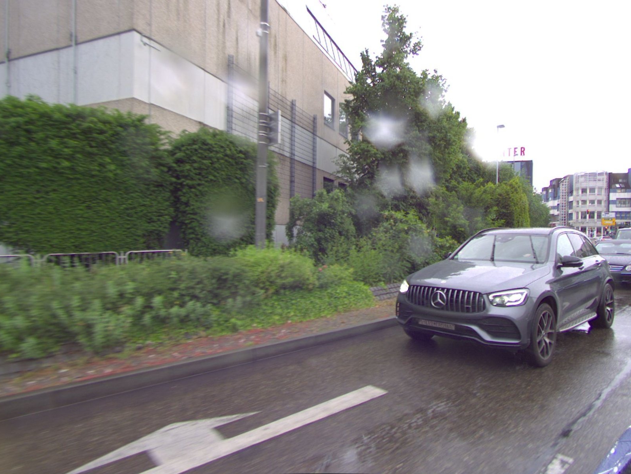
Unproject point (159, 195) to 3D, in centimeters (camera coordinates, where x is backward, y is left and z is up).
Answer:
(-942, 370, 95)

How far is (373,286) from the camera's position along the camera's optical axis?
8370 mm

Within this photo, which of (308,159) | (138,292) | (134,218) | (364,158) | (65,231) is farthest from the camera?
(308,159)

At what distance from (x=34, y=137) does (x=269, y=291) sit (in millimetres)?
5560

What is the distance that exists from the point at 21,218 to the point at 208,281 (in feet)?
15.2

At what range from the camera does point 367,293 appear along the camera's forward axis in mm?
7833

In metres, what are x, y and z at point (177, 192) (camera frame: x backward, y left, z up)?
(-9.86, 3.43, 1.06)

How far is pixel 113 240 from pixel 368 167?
1127 cm

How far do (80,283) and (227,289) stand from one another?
1822mm

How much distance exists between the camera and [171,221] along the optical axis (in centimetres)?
1137

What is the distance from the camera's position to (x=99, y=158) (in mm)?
8420

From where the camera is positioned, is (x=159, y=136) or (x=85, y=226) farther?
(x=159, y=136)

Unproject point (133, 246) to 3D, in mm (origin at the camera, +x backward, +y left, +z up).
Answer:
(-9080, 4137, -206)

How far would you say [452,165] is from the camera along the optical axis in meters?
29.4

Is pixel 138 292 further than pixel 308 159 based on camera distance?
No

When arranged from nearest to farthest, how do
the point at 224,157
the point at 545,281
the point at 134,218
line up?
the point at 545,281 → the point at 134,218 → the point at 224,157

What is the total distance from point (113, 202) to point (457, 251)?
7162 mm

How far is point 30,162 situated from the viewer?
7.66 meters

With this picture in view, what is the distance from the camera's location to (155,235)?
9455 mm

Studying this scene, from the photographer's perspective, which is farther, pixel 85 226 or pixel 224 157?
pixel 224 157

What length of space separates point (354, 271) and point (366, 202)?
8.64 meters

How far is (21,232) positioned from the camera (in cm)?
767

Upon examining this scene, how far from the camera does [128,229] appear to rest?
29.2ft
